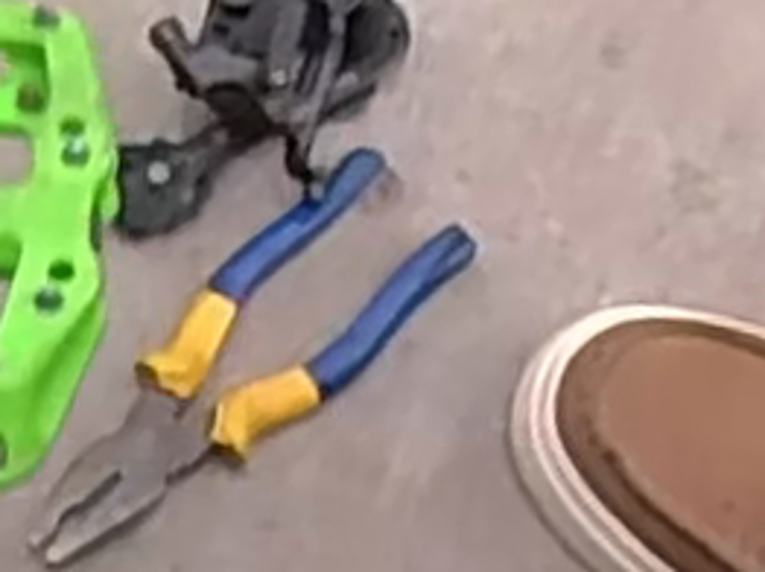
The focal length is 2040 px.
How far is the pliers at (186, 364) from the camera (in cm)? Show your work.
Edges: (378, 187), (30, 536)
Real span across the line of sight ~ 17.9 cm
Span in pixels = sqrt((378 - 30)**2 + (536 - 187)**2) = 493 px
Distance = focal length * real span / span in pixels = 2040 * 17.9 / 493 = 74.1 cm
